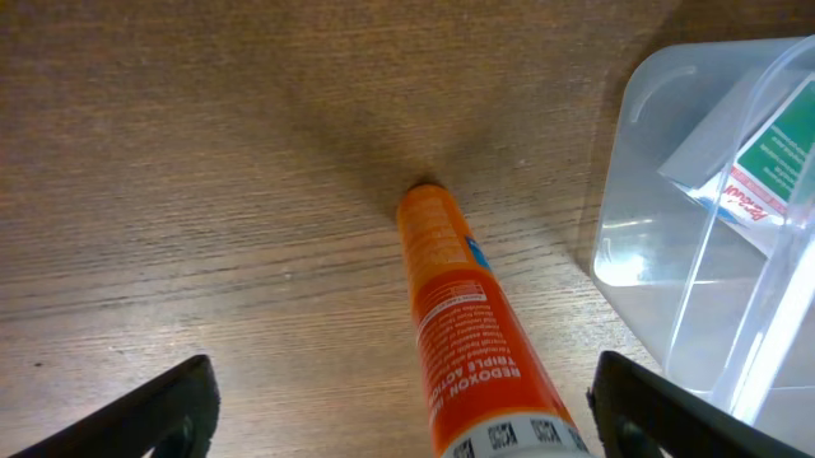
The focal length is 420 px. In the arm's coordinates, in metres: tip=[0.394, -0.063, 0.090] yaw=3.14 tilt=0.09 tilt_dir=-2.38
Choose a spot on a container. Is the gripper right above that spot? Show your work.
Container: pixel (708, 297)
Going straight down, the gripper lands at: (400, 315)
Offset right in the picture ≈ 0.169 m
Offset up in the picture ≈ -0.049 m, ignoring height (the point only appears above the landing spot because of the viewpoint)
Picture right, in the arm's axes = (cos(yaw), sin(yaw)) = (cos(3.14), sin(3.14)) = (-1.000, 0.002)
Picture up, in the arm's axes = (-sin(yaw), cos(yaw)) = (-0.002, -1.000)
Move = offset right × picture right + offset up × picture up = 0.169 × (-1.000, 0.002) + (-0.049) × (-0.002, -1.000) = (-0.169, 0.049) m
New position = tip + move = (0.394, -0.063) + (-0.169, 0.049) = (0.225, -0.014) m
Length of the move = √((-0.169)² + 0.049²) = 0.176 m
Lined up (within 0.02 m)? 0.176 ≥ 0.02, so no
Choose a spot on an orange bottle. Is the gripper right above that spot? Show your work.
Orange bottle: pixel (499, 414)
Going straight down, the gripper lands at: (400, 315)
Offset right in the picture ≈ 0.015 m
Offset up in the picture ≈ 0.012 m, ignoring height (the point only appears below the landing spot because of the viewpoint)
Picture right, in the arm's axes = (cos(yaw), sin(yaw)) = (cos(3.14), sin(3.14)) = (-1.000, 0.002)
Picture up, in the arm's axes = (-sin(yaw), cos(yaw)) = (-0.002, -1.000)
Move = offset right × picture right + offset up × picture up = 0.015 × (-1.000, 0.002) + 0.012 × (-0.002, -1.000) = (-0.015, -0.012) m
New position = tip + move = (0.394, -0.063) + (-0.015, -0.012) = (0.379, -0.075) m
Length of the move = √((-0.015)² + (-0.012)²) = 0.019 m
Lined up (within 0.02 m)? 0.019 < 0.02, so yes
